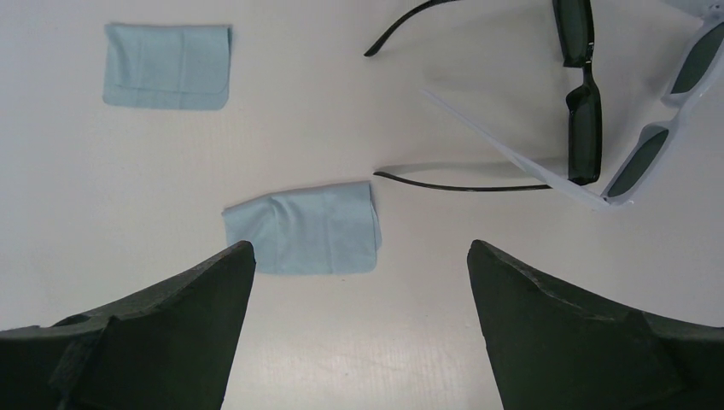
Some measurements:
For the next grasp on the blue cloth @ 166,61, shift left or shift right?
Confirmed: left.
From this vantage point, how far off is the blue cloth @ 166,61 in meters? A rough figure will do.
Estimated at 0.34 m.
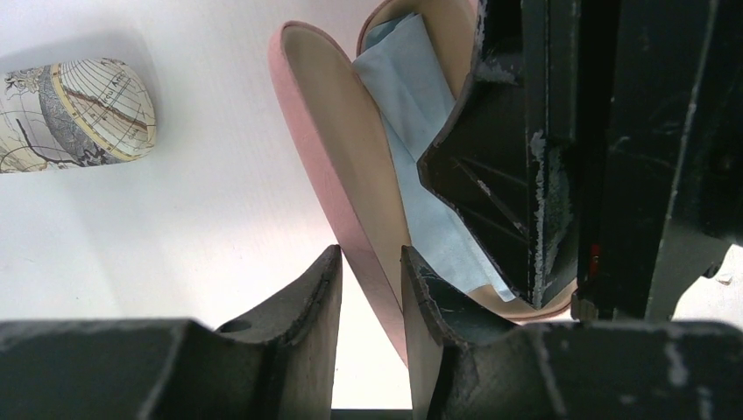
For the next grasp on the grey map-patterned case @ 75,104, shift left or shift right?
Confirmed: left.
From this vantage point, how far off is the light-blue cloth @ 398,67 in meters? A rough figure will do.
Estimated at 0.17 m.
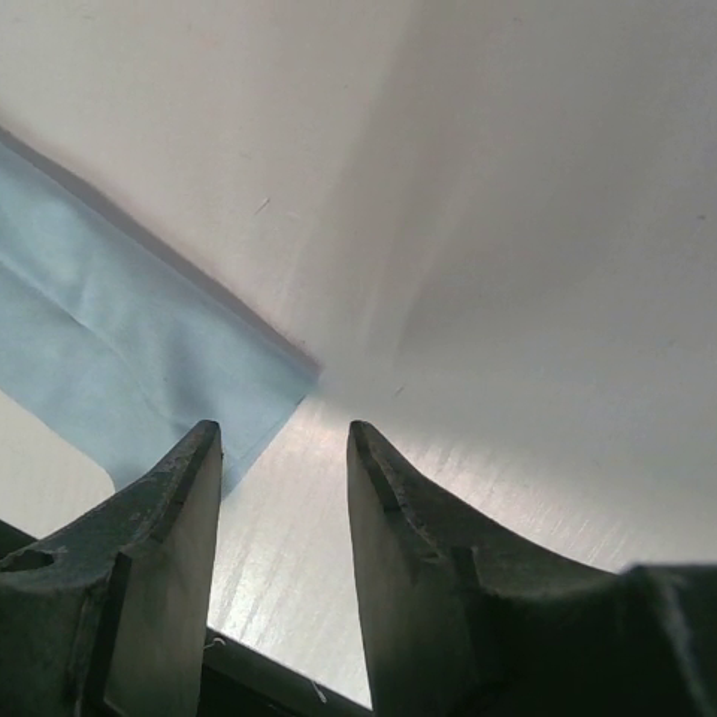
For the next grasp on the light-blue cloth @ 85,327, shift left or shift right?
Confirmed: left.
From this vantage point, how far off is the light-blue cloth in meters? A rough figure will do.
Estimated at 0.19 m.
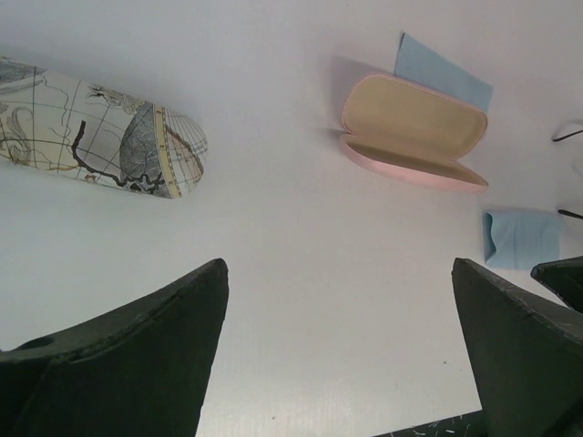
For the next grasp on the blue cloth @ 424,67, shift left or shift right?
Confirmed: right.
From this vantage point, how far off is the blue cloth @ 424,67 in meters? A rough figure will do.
Estimated at 0.43 m.
